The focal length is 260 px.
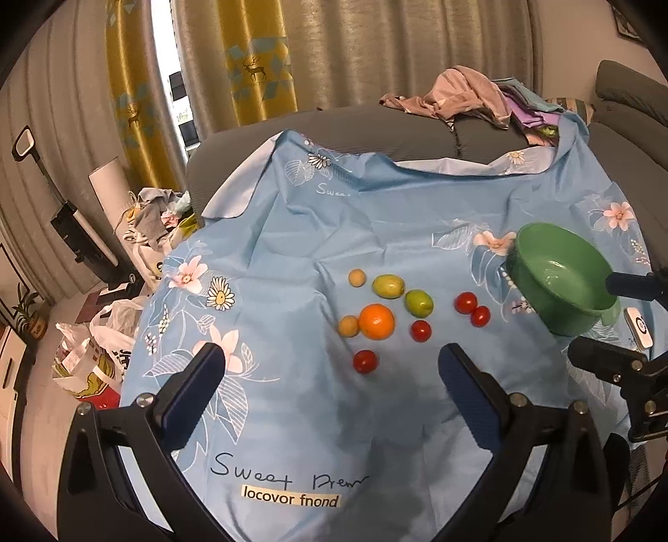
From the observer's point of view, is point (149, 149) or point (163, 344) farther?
point (149, 149)

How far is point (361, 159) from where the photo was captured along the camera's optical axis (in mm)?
560

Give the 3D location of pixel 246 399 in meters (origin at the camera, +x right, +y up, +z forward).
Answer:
(-0.105, -0.151, 0.264)

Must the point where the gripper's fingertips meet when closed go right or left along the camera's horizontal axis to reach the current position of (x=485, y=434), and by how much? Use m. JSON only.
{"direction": "right", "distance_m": 0.050}

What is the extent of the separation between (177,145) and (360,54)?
32.44 inches

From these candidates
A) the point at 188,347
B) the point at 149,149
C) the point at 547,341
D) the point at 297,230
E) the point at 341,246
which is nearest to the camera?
the point at 547,341

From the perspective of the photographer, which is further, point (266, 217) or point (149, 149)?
point (149, 149)

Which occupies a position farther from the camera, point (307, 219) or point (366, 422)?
point (307, 219)

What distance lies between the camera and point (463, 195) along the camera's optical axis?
548 mm

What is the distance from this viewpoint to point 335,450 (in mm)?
197

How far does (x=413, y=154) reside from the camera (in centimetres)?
59.9

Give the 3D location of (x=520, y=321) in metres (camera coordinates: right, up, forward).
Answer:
(0.250, -0.066, 0.275)

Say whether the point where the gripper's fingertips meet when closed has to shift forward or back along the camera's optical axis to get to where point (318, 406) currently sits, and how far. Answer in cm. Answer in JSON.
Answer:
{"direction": "forward", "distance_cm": 12.0}

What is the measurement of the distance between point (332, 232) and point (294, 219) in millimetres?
129

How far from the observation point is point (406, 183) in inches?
24.33

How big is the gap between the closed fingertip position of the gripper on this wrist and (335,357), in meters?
0.16

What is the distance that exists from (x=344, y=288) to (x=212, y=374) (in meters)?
0.30

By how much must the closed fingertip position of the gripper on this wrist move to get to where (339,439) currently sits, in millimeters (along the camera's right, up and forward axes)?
(5, -122, 74)

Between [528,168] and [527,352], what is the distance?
583 mm

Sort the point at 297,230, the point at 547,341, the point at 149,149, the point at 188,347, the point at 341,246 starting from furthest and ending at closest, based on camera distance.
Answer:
the point at 149,149
the point at 297,230
the point at 341,246
the point at 188,347
the point at 547,341

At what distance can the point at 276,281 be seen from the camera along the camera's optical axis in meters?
0.37

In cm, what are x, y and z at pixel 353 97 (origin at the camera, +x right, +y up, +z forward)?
(7.9, 73.2, 88.9)

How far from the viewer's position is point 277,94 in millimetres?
822

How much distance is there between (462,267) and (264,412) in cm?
35.8

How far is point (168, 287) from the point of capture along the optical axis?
39.0cm

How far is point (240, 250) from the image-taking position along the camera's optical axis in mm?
458

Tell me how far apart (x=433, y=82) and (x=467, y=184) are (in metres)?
0.64
